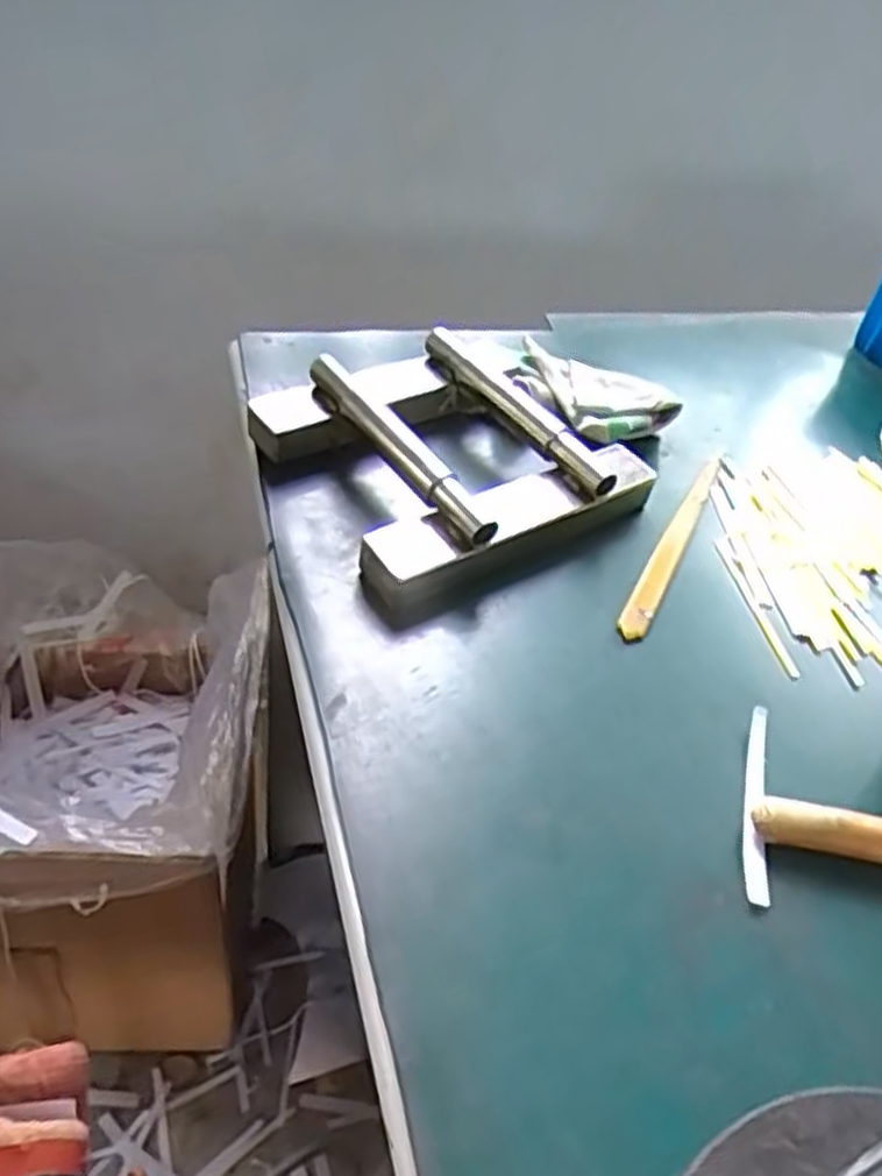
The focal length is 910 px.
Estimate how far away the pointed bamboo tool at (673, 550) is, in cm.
57.9
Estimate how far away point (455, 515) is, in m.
0.56
